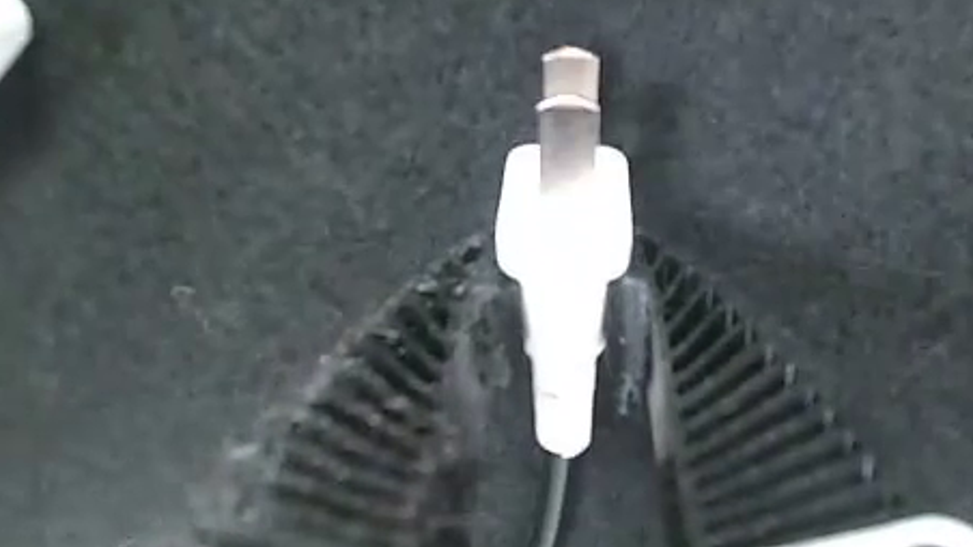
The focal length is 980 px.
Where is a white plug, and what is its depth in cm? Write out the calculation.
Position in the image: (565, 222)
Opposite edges: (498, 253), (631, 253)
Span in pixels = 631 − 498 = 133 px
True span ≈ 1.5 cm
Distance from the camera = focal length × true span / span in pixels = 980 × 1.5 / 133 = 11.1 cm
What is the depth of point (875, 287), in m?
0.124
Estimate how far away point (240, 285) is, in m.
0.123
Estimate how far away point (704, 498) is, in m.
0.086
